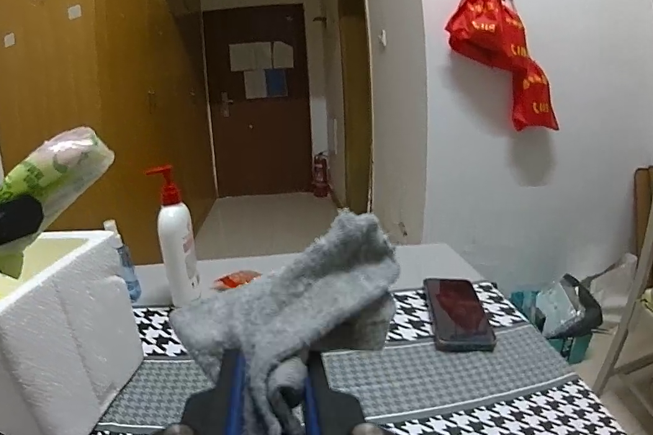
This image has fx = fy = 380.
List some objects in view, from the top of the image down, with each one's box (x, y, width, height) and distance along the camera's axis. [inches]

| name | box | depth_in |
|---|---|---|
| red fire extinguisher | [312, 152, 18, 45] | 150.7 |
| white pump bottle | [146, 165, 55, 142] | 19.4 |
| orange snack packet | [212, 270, 49, 21] | 22.1 |
| black smartphone | [423, 279, 73, 73] | 16.8 |

